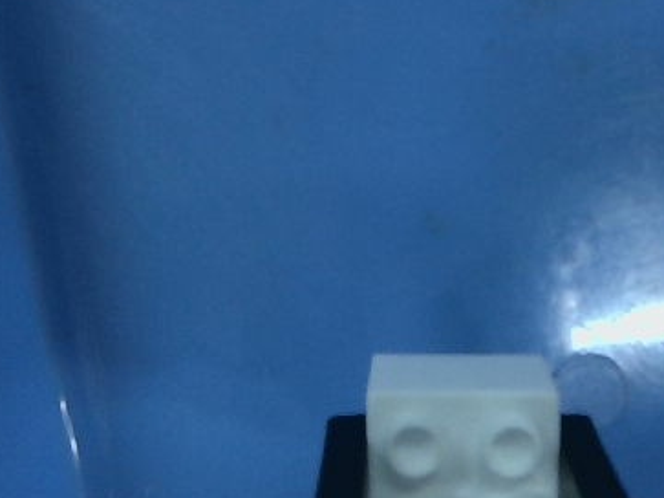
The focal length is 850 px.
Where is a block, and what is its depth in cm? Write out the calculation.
Pixel: (463, 427)
Edges: (367, 463), (556, 466)
Apparent size = √((556 - 367)² + (466 - 463)²) = 189 px
True size ≈ 3.2 cm
Depth = focal length × true size / apparent size = 850 × 3.2 / 189 = 14.4 cm
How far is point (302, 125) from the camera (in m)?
0.17
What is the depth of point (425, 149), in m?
0.17
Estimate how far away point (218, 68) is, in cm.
16.6
